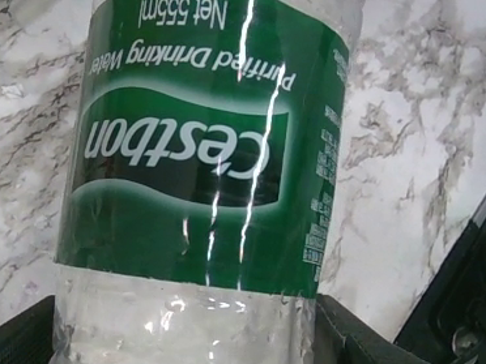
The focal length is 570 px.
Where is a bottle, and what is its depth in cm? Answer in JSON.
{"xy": [226, 20], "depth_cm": 10.2}
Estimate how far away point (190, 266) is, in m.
0.101
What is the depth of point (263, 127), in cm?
10.2
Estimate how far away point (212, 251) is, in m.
0.101
